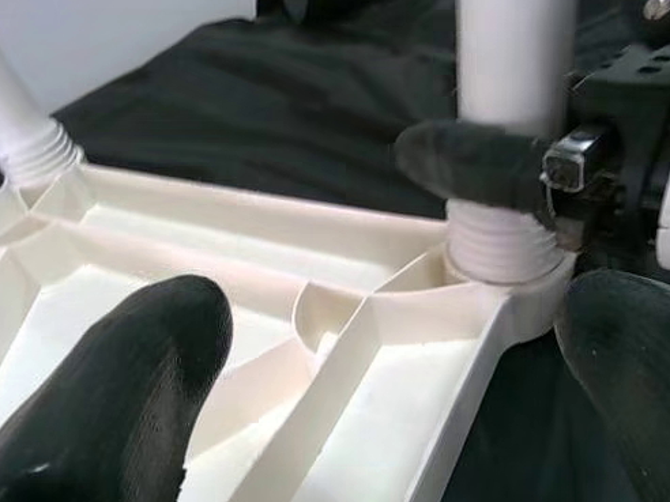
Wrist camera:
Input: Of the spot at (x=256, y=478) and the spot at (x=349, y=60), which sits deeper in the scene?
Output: The spot at (x=349, y=60).
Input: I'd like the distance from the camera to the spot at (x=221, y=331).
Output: ~95 mm.
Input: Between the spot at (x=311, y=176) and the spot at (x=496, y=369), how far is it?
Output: ~185 mm.
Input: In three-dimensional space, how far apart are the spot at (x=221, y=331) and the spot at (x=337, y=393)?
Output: ~125 mm.
